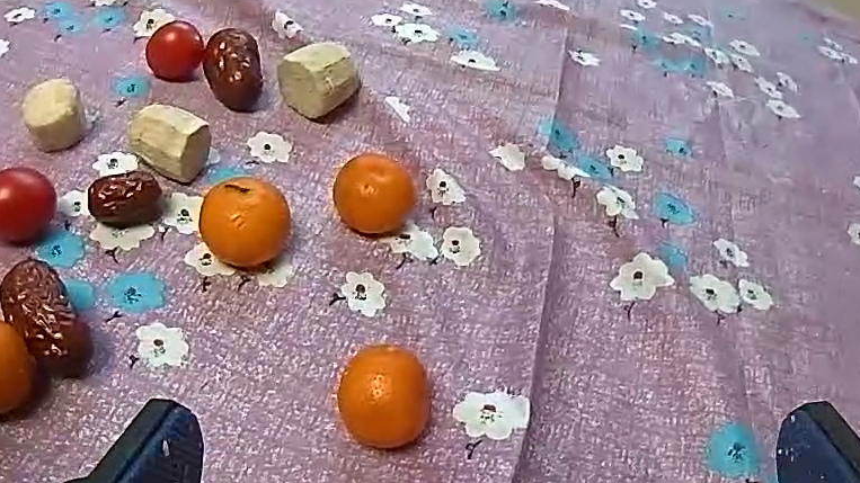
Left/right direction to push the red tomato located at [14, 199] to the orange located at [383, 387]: right.
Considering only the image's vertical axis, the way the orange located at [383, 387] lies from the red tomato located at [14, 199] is down.
